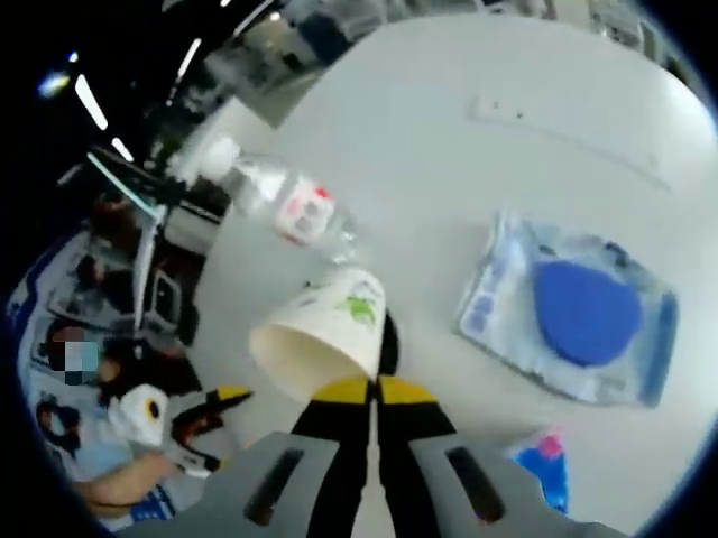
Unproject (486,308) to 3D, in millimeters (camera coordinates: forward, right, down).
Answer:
(169, 90, 28)

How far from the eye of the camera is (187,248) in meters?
1.420

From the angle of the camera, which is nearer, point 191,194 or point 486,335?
point 486,335

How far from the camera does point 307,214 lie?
17.8cm

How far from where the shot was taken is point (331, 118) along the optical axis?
14.51 inches

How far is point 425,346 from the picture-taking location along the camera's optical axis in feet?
0.640

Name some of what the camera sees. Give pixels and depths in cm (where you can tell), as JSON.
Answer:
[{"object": "cup", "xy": [325, 334], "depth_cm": 9.9}, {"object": "bottle", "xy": [281, 204], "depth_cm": 15.8}, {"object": "blue disc", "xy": [574, 308]}]

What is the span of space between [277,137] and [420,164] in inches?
15.14

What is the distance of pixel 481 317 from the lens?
16.9 cm

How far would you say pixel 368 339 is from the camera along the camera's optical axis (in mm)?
115

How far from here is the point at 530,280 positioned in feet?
0.524

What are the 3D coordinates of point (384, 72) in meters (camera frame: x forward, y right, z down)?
(0.353, 0.028, -0.403)

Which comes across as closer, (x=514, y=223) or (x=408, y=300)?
(x=514, y=223)

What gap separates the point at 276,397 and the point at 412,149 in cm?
35.2

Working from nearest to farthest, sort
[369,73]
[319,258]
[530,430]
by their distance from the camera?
[530,430], [319,258], [369,73]

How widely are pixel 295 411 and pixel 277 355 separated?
173 mm

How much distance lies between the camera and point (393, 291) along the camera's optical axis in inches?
8.78

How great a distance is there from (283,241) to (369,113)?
0.799ft
